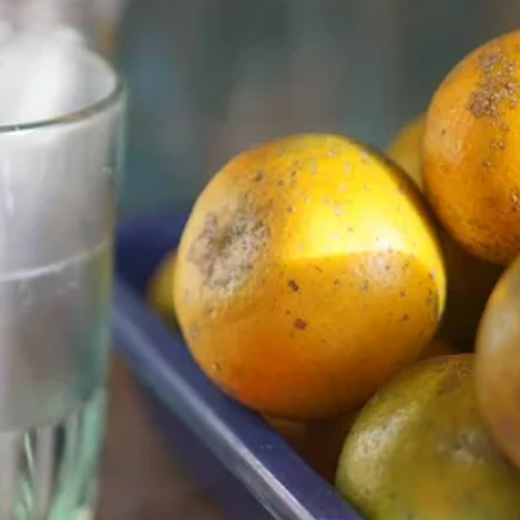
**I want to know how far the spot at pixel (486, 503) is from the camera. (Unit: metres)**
0.535 meters.

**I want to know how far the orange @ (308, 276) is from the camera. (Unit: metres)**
0.560 meters.

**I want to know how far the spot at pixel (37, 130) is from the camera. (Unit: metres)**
0.581 meters.

